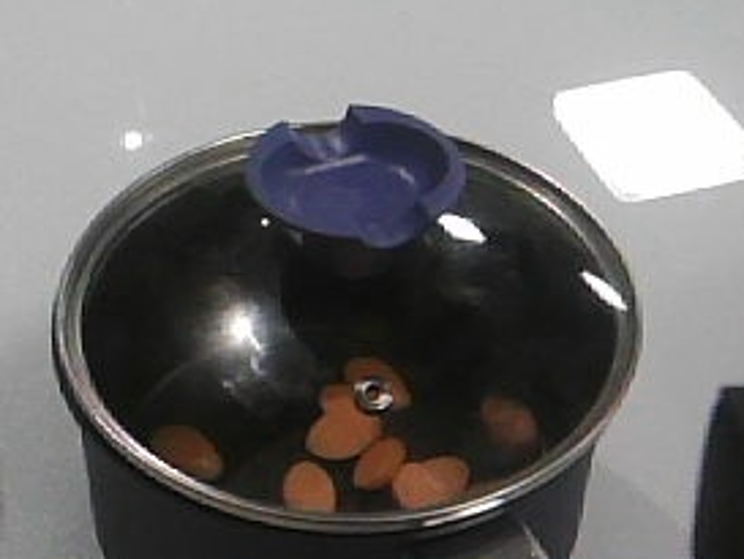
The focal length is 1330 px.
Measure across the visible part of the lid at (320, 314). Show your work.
Physical span ≈ 16.7 cm
Endpoints: (98, 218), (595, 434)
Apparent span = √((595 - 98)² + (434 - 218)²) = 542 px
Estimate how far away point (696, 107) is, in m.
0.634
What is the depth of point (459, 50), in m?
0.672
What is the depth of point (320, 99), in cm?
63.5
